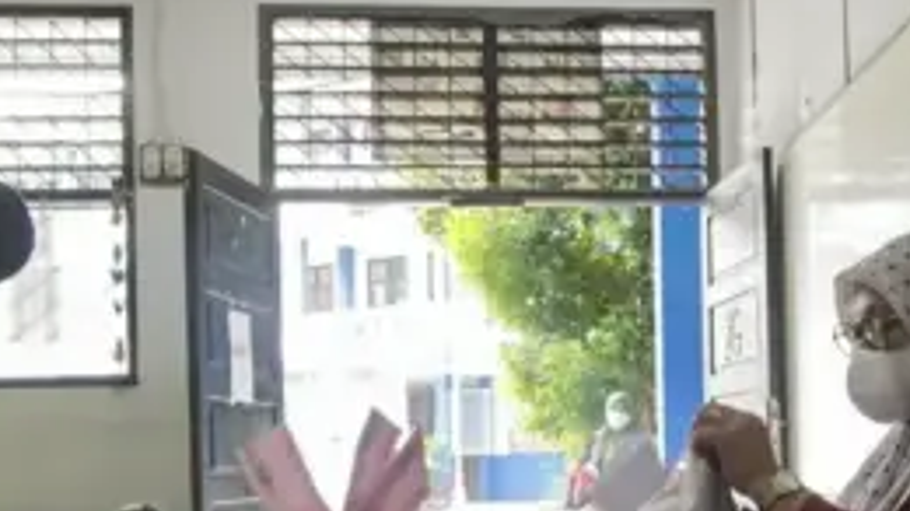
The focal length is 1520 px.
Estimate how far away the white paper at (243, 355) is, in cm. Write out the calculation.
Endpoints: (240, 309), (242, 404)
True size ≈ 35.7 cm
Size in the image = √((242 - 240)² + (404 - 309)²) = 95 px
Depth = focal length × true size / size in the image = 1520 × 35.7 / 95 = 571.2 cm
